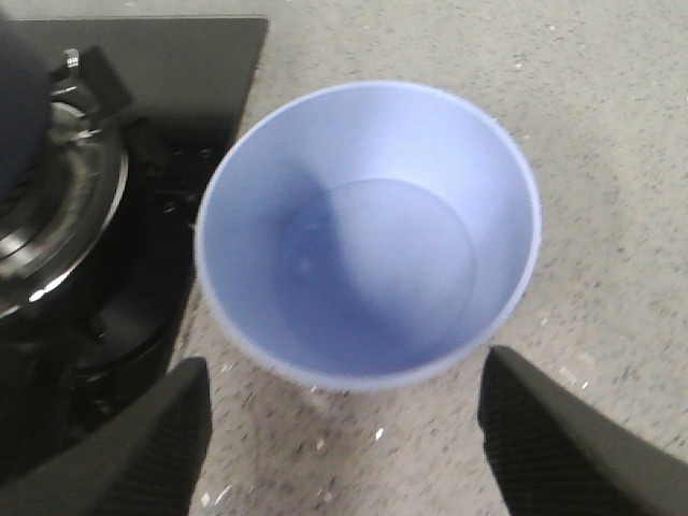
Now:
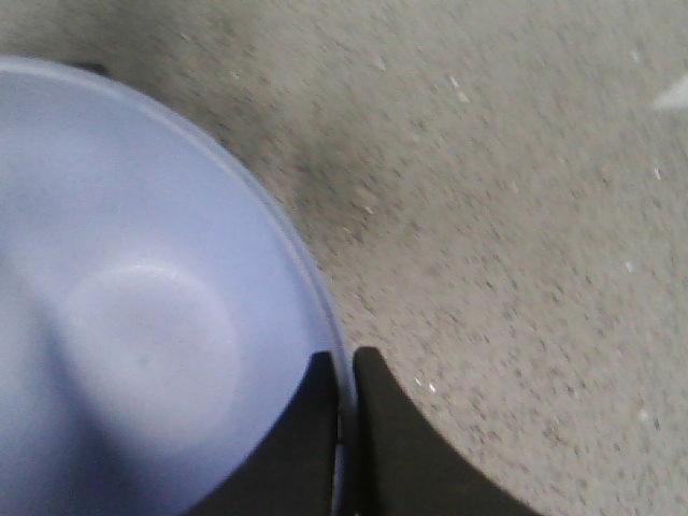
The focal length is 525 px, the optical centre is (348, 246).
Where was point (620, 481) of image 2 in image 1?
out of view
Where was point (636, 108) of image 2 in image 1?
out of view
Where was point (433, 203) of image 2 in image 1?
[535, 114]
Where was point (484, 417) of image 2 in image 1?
[585, 284]
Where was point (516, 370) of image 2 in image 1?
[618, 246]
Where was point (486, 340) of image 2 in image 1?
[587, 220]
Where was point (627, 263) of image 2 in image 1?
out of view
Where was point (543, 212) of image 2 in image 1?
[640, 122]
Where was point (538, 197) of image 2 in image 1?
[635, 111]
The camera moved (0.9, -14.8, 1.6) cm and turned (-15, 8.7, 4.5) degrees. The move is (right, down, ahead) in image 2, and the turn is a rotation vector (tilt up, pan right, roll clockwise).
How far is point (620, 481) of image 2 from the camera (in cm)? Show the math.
Same point in image 1: out of view, so can't triangulate
Estimated depth: about 26.0 cm
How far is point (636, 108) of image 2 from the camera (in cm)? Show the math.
Same point in image 1: out of view, so can't triangulate
Estimated depth: about 30.0 cm
